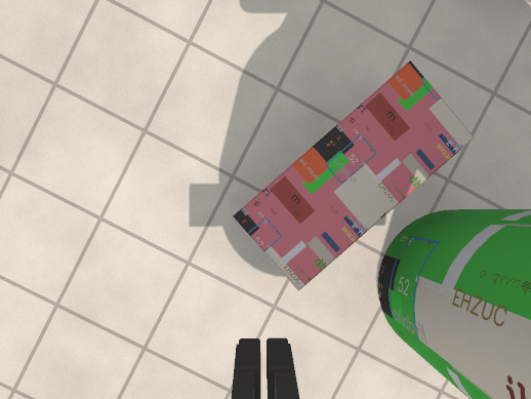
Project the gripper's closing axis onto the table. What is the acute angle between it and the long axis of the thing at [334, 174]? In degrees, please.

41°

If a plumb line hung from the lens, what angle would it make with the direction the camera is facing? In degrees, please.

2°

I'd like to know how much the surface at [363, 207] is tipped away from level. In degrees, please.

0°

